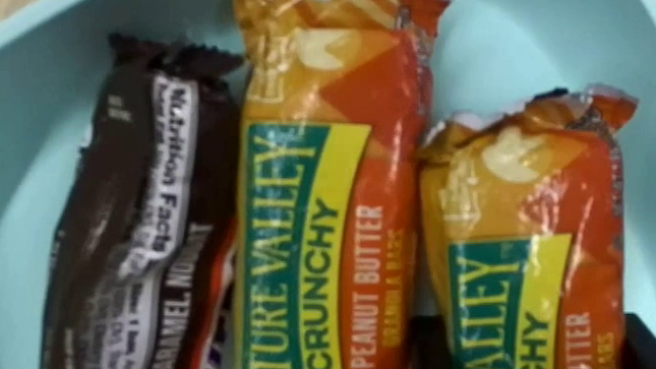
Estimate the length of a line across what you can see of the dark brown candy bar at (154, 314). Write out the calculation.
Real span ≈ 3.3 cm
Edges: (45, 299), (216, 323)
Apparent span = √((216 − 45)² + (323 − 299)²) = 173 px
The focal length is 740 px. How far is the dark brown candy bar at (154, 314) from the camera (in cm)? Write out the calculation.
Distance = focal length × real span / apparent span = 740 × 3.3 / 173 = 14.1 cm
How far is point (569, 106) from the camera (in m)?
0.147
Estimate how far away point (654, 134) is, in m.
0.170
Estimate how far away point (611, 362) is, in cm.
14.9
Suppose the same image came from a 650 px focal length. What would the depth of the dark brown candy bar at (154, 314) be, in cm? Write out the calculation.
Distance = focal length × real span / apparent span = 650 × 3.3 / 173 = 12.4 cm
